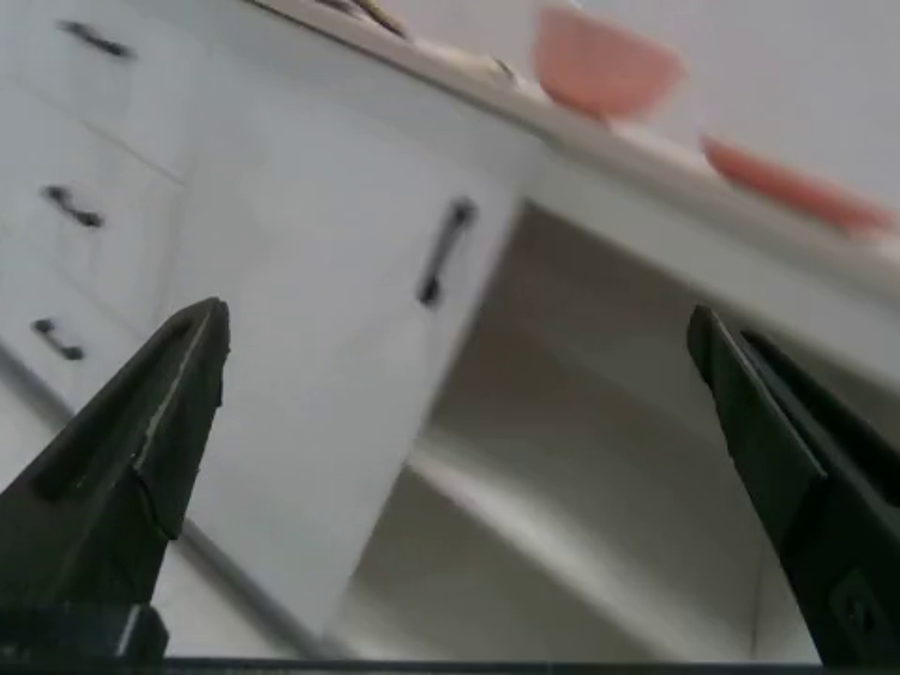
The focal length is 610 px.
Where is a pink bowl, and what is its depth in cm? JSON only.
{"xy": [610, 72], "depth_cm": 51.2}
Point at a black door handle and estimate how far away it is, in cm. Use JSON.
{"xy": [89, 218], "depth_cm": 82.2}
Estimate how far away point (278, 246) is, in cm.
65.4
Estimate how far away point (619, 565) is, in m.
0.635
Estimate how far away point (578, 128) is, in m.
0.456
